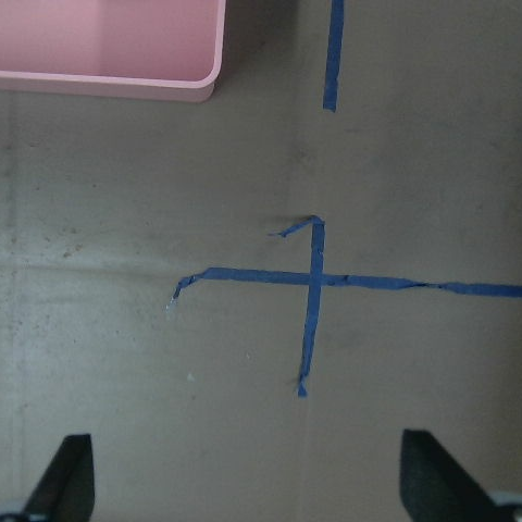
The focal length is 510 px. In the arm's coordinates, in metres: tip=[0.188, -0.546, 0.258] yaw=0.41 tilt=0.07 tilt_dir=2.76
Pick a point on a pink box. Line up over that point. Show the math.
Pink box: at (154, 49)
Spot straight below the gripper: (238, 311)
Error right in the picture ≈ -0.061 m
Error up in the picture ≈ 0.211 m
Picture right, in the arm's axes = (cos(yaw), sin(yaw)) = (cos(0.41), sin(0.41)) = (0.917, 0.399)
Picture up, in the arm's axes = (-sin(yaw), cos(yaw)) = (-0.399, 0.917)
Move = error right × picture right + error up × picture up = -0.061 × (0.917, 0.399) + 0.211 × (-0.399, 0.917) = (-0.140, 0.169) m
New position = tip + move = (0.188, -0.546) + (-0.140, 0.169) = (0.048, -0.377) m
Length of the move = √((-0.140)² + 0.169²) = 0.219 m
Lined up before moving (within 0.02 m)? 0.219 ≥ 0.02, so no
